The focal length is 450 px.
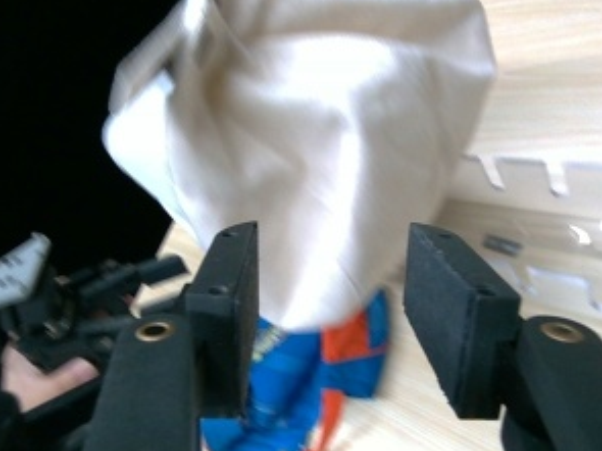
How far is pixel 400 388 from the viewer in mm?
318

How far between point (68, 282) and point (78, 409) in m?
0.359

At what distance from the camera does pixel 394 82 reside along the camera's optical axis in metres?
0.195

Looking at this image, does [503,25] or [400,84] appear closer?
[400,84]

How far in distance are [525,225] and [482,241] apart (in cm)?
3.0

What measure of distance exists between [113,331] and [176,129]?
0.226 m

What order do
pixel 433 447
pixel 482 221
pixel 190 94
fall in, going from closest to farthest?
pixel 190 94 < pixel 433 447 < pixel 482 221

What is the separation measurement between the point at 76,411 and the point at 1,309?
311 millimetres

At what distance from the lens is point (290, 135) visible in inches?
7.58

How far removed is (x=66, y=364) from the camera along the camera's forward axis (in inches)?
12.82

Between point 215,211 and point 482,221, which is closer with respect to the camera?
point 215,211

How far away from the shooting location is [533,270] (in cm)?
29.4

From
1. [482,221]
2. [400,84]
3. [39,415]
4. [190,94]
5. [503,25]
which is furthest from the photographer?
[503,25]

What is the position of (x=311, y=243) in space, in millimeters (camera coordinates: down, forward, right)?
(9, 210, 5)

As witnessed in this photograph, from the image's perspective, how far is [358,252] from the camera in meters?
0.209

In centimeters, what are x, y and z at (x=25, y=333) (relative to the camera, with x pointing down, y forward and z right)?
(8.1, 32.7, -20.6)

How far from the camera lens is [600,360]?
0.063 meters

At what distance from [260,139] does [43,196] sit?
1088 millimetres

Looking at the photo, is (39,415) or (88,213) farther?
(88,213)

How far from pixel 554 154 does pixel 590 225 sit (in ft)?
0.207

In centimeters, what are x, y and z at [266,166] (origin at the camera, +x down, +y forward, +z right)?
(-2.6, 19.4, -1.5)

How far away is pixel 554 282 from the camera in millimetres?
284

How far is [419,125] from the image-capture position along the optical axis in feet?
0.697
